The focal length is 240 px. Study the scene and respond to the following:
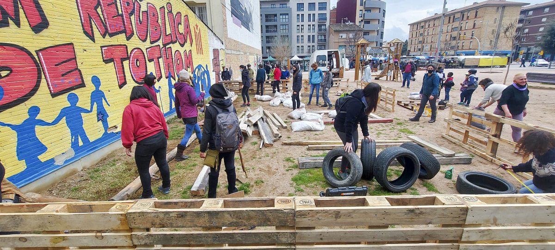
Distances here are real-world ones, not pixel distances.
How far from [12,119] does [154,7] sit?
6.03 meters

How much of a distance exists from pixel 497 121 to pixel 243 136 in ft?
20.5

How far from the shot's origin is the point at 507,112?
5.39m

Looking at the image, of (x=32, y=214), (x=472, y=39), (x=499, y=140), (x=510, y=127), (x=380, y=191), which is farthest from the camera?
(x=472, y=39)

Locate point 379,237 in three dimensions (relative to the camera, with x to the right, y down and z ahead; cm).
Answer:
(97, 108, 226)

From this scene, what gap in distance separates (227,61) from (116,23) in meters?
12.2

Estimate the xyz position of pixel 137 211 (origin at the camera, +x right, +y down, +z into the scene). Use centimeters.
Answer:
(-131, 80, 220)

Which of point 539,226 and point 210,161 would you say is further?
point 210,161

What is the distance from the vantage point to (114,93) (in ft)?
20.9

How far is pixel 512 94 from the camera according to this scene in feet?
17.7

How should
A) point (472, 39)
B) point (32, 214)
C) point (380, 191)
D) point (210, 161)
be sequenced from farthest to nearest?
point (472, 39) > point (380, 191) > point (210, 161) > point (32, 214)

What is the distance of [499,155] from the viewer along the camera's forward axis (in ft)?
18.9

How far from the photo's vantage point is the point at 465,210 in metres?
2.17

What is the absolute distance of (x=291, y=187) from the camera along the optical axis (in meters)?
4.50

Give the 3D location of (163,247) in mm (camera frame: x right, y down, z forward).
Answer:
(-1126, 1204, 2326)

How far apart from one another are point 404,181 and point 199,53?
38.1 ft

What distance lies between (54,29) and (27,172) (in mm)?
2809

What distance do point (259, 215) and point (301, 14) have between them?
67965 mm

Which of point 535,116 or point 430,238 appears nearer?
point 430,238

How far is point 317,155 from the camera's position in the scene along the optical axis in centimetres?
588

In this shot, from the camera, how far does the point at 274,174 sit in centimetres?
508

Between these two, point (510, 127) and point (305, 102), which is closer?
point (510, 127)

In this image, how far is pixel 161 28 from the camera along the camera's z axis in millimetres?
8867
